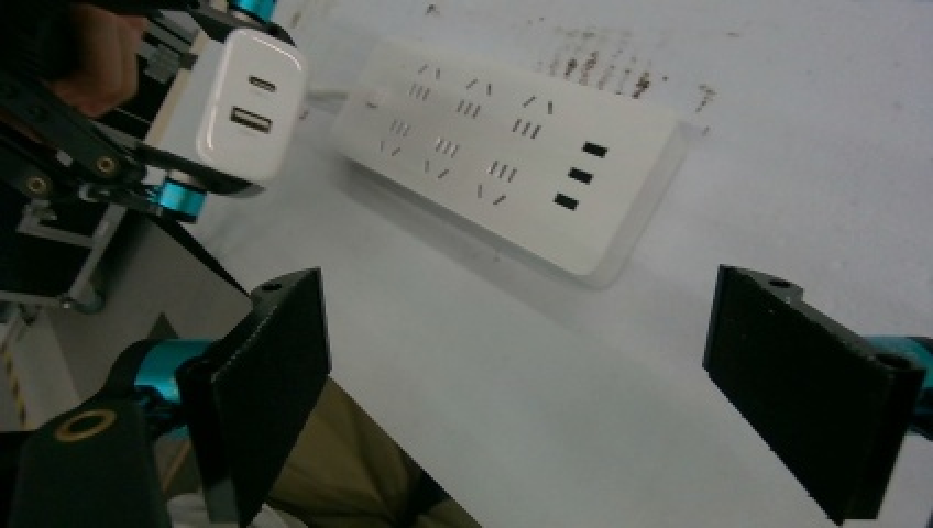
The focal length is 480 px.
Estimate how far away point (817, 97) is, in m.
0.208
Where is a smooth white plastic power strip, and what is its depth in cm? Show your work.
Location: (518, 166)
Endpoints: (467, 219), (542, 76)
Apparent size = √((542 − 467)² + (219 − 76)²) = 161 px
True size ≈ 8.4 cm
Depth = focal length × true size / apparent size = 480 × 8.4 / 161 = 25.0 cm
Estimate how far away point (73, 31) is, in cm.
19.1
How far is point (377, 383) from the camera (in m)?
0.291
